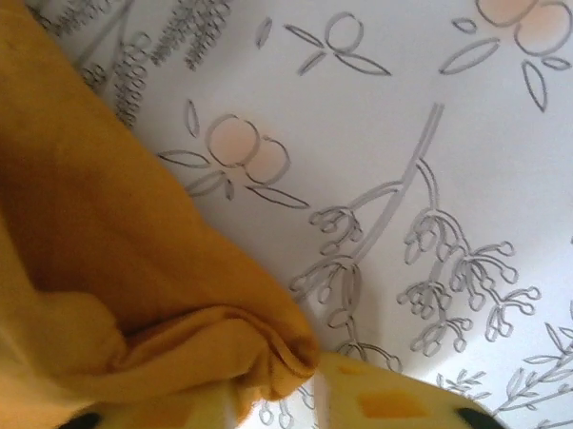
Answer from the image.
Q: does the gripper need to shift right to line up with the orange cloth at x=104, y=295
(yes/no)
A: no
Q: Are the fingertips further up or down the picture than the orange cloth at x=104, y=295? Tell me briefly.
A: The fingertips are further down in the picture.
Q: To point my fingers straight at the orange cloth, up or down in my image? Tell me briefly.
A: Up, toward the orange cloth.
